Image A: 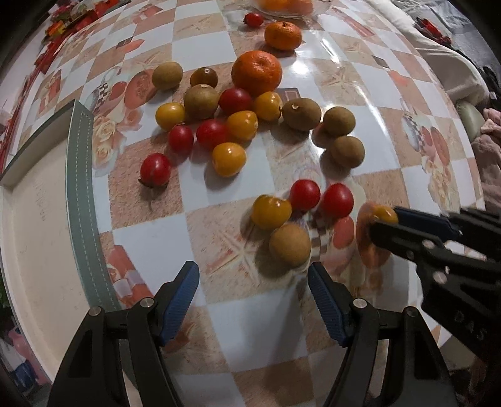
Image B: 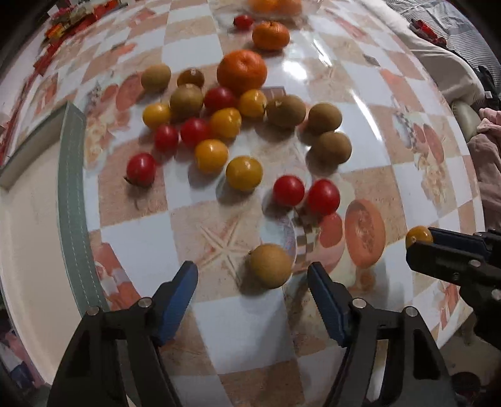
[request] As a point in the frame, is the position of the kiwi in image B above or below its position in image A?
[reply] above
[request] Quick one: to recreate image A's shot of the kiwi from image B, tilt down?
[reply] no
